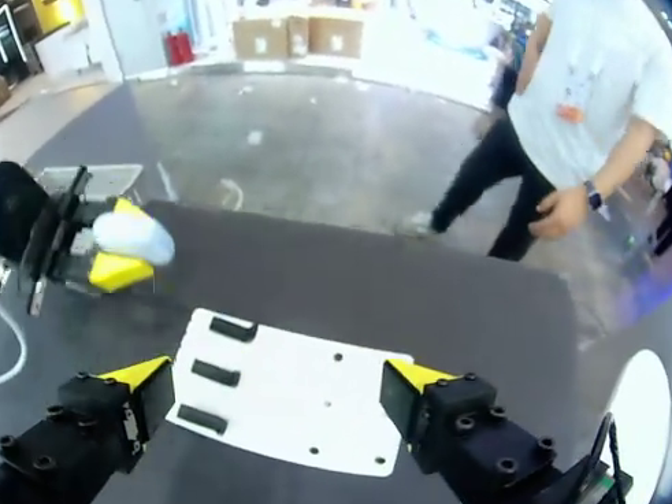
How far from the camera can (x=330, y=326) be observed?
369 mm

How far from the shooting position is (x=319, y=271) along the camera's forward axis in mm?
412

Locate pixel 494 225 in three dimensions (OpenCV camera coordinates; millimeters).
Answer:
(919, -157, 1486)

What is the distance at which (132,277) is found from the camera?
149mm

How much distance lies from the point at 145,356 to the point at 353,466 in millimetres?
301

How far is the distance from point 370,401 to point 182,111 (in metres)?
2.45

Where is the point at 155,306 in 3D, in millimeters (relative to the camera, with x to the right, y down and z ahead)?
(-253, 76, 347)

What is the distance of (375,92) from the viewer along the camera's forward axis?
2.20m

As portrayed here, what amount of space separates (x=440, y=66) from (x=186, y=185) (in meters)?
2.68

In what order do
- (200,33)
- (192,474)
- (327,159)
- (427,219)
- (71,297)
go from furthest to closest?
(200,33)
(327,159)
(427,219)
(71,297)
(192,474)

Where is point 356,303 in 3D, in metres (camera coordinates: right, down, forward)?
(0.029, 0.069, 0.392)

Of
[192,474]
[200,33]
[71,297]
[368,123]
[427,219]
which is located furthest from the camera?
[200,33]

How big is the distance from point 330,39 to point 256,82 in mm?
847

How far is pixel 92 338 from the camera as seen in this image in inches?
11.74

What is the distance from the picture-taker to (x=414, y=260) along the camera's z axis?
17.39 inches

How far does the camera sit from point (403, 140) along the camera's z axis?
1.83 m

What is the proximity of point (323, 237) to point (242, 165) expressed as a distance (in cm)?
134.3

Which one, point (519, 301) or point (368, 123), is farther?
point (368, 123)

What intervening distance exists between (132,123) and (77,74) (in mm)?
3521

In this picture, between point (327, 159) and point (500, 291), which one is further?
point (327, 159)

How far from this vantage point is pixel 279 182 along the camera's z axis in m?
1.52

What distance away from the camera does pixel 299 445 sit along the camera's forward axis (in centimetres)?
27.8

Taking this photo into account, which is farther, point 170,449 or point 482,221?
point 482,221
